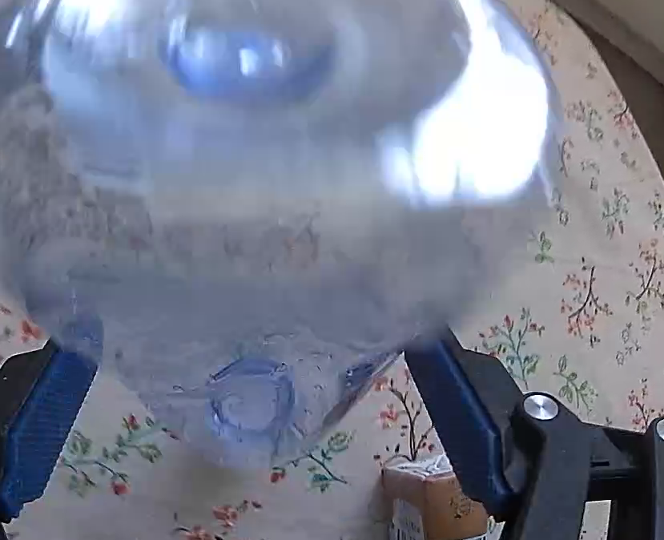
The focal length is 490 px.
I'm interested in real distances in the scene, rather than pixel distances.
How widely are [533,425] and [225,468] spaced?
0.500ft

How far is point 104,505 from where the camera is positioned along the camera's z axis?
0.172m

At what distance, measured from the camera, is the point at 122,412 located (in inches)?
7.34

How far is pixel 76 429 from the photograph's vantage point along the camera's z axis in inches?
6.99

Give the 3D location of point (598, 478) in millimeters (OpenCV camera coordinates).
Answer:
(47, 37, 71)

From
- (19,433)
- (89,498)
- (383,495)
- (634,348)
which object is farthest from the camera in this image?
(634,348)

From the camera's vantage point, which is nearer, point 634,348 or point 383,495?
point 383,495

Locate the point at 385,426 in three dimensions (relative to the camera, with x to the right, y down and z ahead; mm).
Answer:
(27, 75, 227)

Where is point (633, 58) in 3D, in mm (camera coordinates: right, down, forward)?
(746, -452, 942)

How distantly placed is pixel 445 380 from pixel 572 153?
0.290 meters

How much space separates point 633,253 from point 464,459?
12.59 inches

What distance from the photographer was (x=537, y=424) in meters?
0.078

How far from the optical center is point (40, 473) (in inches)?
2.88

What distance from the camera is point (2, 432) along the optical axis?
0.215ft

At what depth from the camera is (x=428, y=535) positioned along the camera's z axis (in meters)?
0.171

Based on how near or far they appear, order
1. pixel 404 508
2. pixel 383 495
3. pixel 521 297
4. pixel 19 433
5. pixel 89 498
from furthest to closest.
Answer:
pixel 521 297 > pixel 383 495 > pixel 404 508 > pixel 89 498 > pixel 19 433

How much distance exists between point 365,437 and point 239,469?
5.9 cm

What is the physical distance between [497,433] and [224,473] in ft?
0.487

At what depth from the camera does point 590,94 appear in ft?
1.222

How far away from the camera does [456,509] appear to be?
0.172m

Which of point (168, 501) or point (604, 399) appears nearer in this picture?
point (168, 501)

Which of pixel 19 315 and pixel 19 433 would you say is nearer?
pixel 19 433

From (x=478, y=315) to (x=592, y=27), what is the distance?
987 mm
